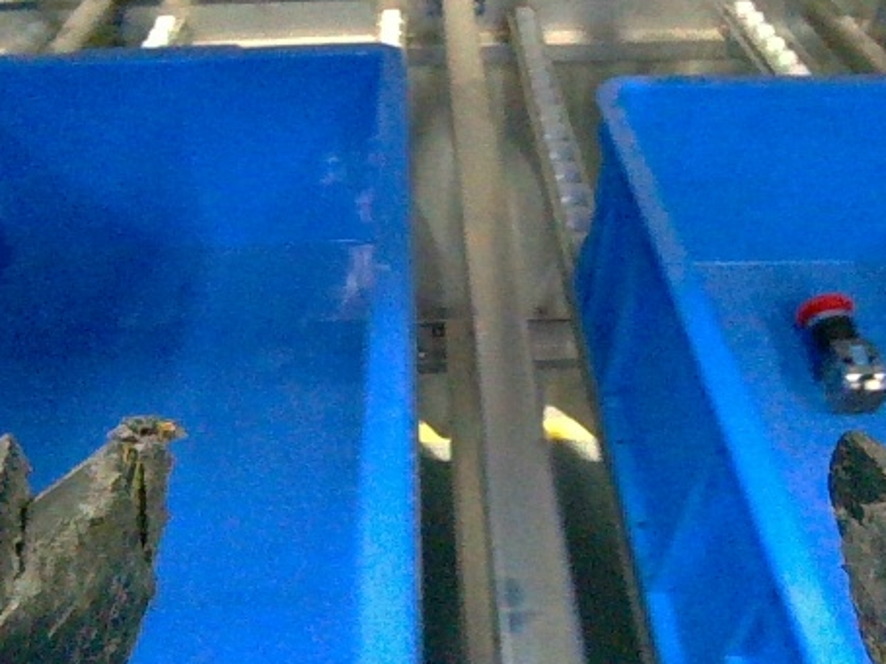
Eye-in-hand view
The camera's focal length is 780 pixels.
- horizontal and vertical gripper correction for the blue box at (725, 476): right 10.7 centimeters, down 15.2 centimeters
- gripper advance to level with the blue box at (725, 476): 15.0 centimeters
